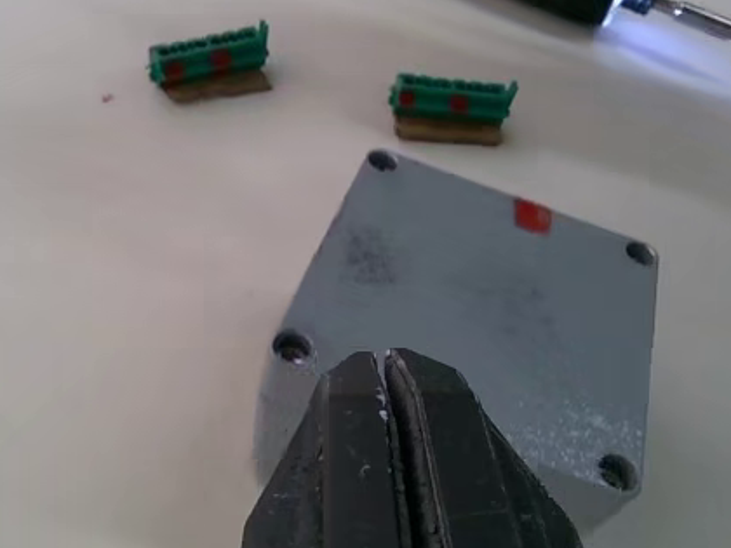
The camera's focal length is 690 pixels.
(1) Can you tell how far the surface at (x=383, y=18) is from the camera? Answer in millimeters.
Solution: 295 millimeters
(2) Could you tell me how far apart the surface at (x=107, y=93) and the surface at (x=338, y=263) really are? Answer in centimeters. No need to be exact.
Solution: 14 centimeters
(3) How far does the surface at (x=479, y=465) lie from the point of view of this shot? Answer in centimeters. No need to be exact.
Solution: 7 centimeters
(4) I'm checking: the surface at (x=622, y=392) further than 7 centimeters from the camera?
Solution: Yep
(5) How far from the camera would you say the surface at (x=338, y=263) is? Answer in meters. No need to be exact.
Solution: 0.15 meters
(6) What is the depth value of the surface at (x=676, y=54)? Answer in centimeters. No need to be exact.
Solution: 32 centimeters
